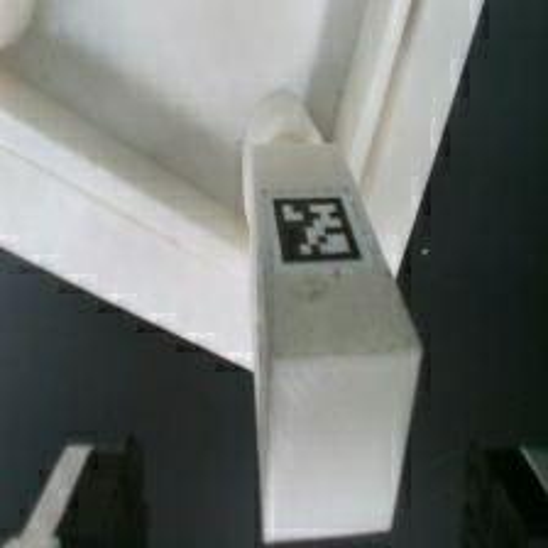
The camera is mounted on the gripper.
In the real scene, the point at (299,50) and the point at (324,184) are separated by 2.4 inches, point to point.
Weighing the point at (365,478) against the point at (223,387) for camera distance, the nearer is the point at (365,478).
The point at (223,387) and the point at (265,485) are 4.4 inches apart.
The camera's distance to the point at (299,50) comes out to 6.4 inches.
